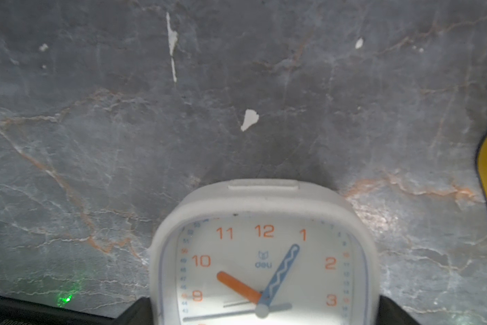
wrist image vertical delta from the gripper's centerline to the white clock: Up: 11 mm
